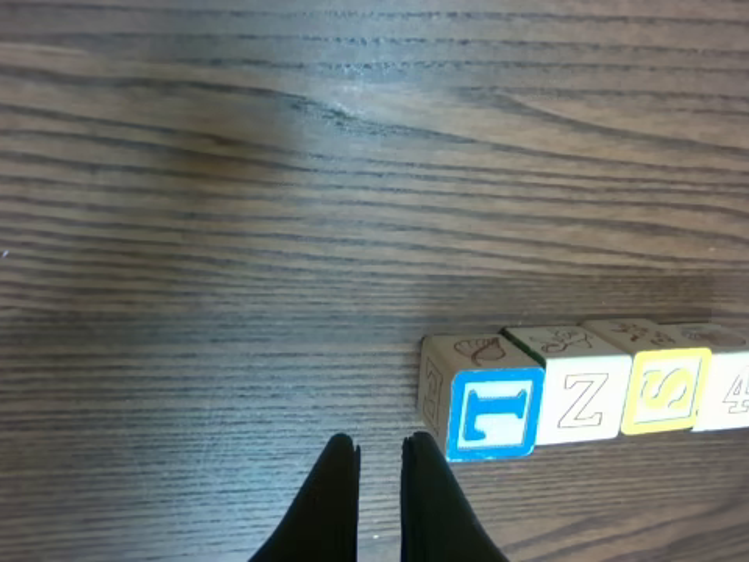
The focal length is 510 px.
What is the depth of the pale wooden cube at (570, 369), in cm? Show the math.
Physical size ≈ 3.8 cm
Edge pixels: (566, 327), (577, 440)
Apparent size = √((577 - 566)² + (440 - 327)²) = 114 px
Distance from the camera = focal length · physical size / apparent size = 510 · 3.8 / 114 = 17.0 cm
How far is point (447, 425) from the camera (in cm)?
15.1
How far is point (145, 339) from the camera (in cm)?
15.5
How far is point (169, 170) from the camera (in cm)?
14.5
